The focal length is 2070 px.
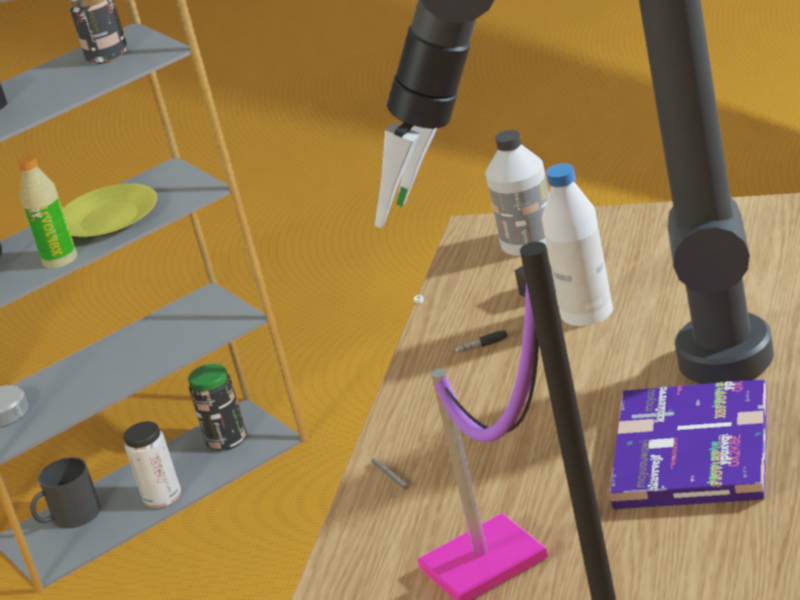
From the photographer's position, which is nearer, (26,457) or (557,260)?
(557,260)

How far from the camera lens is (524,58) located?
5035 millimetres

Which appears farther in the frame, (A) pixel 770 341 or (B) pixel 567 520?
(A) pixel 770 341

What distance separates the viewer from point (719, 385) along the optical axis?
2.145 m

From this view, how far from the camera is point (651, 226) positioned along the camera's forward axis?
2.498 metres

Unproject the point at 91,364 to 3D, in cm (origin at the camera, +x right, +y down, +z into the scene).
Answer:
(-54.6, 11.4, 365.7)

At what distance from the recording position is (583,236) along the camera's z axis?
7.488 feet

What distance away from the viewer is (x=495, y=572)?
1968 mm

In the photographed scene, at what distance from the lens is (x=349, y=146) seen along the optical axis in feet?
15.810

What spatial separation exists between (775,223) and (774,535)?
23.19 inches

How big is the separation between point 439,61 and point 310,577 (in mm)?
524

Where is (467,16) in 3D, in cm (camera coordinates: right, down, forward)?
(6.5, -27.2, 198.4)

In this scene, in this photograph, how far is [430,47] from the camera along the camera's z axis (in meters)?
2.013

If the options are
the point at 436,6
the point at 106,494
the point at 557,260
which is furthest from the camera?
the point at 106,494

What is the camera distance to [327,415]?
3859 mm

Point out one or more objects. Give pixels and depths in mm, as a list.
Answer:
- bottle (575, 251): 2289 mm

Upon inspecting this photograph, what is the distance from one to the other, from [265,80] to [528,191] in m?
2.863

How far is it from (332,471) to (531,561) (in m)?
1.734
